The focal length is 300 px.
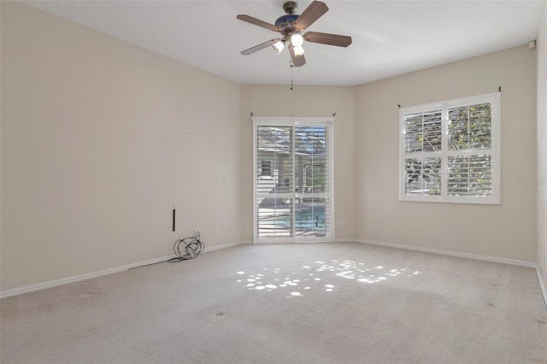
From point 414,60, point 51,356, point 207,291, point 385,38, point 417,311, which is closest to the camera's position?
point 51,356

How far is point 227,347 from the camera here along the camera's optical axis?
80.9 inches

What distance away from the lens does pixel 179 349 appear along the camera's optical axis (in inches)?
80.0

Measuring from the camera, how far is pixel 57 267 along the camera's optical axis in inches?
129

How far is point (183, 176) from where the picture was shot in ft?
15.1

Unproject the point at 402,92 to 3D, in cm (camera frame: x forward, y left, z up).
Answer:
(511, -218, 150)

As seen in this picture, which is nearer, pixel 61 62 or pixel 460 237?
pixel 61 62

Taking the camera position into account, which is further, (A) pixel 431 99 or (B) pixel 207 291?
(A) pixel 431 99

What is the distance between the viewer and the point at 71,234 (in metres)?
3.39

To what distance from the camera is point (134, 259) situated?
400 centimetres

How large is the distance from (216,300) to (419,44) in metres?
3.95

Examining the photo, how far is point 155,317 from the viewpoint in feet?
8.26

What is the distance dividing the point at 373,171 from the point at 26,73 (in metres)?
5.01

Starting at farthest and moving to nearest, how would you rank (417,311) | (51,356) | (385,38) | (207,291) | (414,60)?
(414,60), (385,38), (207,291), (417,311), (51,356)

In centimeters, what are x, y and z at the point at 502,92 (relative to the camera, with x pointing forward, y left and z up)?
(416, -313, 122)

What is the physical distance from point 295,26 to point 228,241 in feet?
12.0

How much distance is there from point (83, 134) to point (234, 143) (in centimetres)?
248

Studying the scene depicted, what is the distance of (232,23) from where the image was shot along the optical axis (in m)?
3.43

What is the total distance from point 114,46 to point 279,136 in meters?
2.85

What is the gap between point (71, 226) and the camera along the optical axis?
133 inches

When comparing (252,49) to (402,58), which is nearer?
(252,49)

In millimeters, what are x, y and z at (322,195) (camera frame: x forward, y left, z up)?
(5617, -909, -245)

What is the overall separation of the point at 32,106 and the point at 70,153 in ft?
1.88
